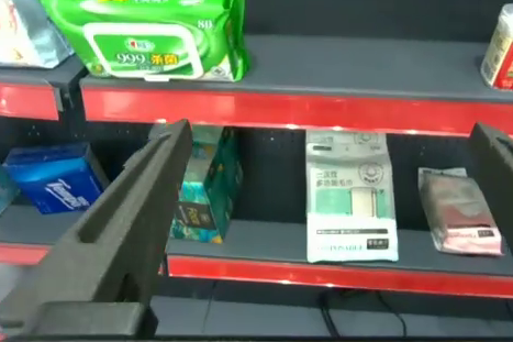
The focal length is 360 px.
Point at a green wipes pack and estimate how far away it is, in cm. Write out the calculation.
Location: (151, 30)
Edges: (63, 32), (242, 30)
Size in pixels = √((242 − 63)² + (32 − 30)²) = 179 px
Physical size ≈ 18.6 cm
Distance from the camera = focal length × physical size ÷ size in pixels = 360 × 18.6 ÷ 179 = 37.4 cm
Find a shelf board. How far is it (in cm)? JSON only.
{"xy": [358, 84], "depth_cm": 42.2}
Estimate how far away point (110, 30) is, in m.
0.367
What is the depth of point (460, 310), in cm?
100.5
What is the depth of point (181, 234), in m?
0.721
